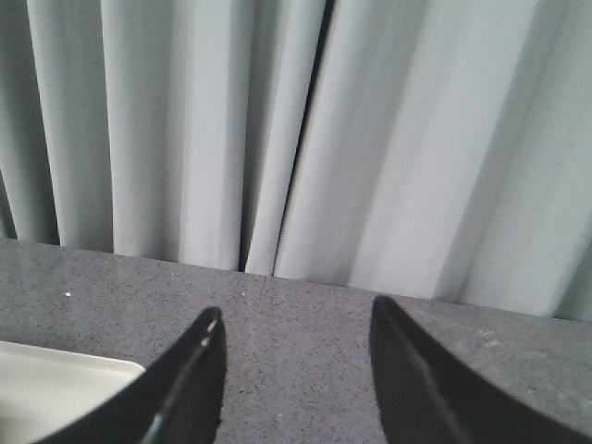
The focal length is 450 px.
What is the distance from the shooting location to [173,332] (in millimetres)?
546

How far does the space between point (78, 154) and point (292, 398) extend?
434 millimetres

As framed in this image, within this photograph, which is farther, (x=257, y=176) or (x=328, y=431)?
(x=257, y=176)

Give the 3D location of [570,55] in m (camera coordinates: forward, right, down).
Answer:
(0.548, 0.330, -0.185)

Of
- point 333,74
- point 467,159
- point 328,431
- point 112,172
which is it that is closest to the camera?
point 328,431

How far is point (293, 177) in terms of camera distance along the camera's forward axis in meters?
0.61

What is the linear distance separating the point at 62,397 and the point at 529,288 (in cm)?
61.4

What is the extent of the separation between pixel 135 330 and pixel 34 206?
27.9cm

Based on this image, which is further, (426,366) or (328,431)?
(328,431)

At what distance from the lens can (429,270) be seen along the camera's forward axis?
65.4 centimetres

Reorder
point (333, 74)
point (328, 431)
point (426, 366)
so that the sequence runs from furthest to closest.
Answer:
point (333, 74) > point (328, 431) > point (426, 366)

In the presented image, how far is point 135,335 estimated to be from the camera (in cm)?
53.5

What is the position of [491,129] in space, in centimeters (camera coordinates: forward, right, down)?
(54.8, 23.7, -9.8)

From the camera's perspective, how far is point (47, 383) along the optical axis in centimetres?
46.0

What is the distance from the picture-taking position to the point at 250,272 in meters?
0.67

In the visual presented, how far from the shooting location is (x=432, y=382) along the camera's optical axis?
7.5cm

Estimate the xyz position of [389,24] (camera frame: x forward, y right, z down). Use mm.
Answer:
(532, 112, -217)

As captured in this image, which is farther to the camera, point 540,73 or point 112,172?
point 112,172

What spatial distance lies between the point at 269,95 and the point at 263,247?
0.698 feet

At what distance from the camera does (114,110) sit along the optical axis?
1.878ft

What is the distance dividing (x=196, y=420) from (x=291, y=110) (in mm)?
502

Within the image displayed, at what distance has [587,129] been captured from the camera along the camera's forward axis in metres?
0.57

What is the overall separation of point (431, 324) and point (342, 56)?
366 millimetres
